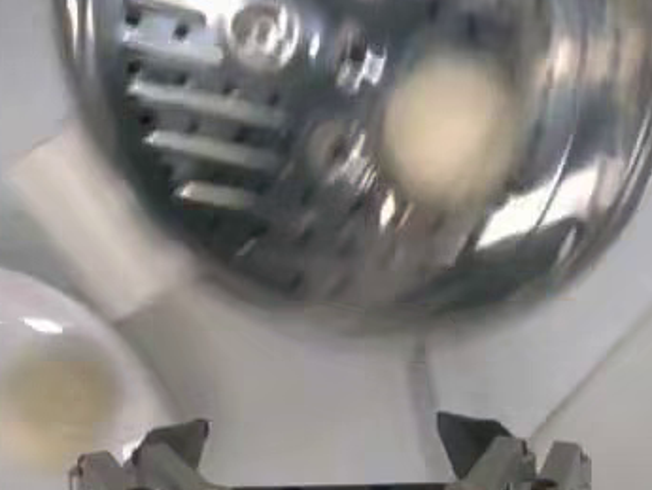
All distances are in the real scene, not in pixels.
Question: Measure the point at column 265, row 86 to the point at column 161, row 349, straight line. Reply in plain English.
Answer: The point at column 265, row 86 and the point at column 161, row 349 are 23 cm apart.

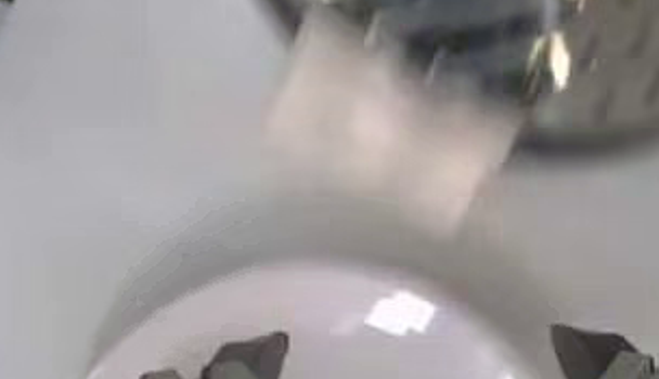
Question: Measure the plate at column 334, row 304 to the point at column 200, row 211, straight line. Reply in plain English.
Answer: The plate at column 334, row 304 and the point at column 200, row 211 are 10 cm apart.

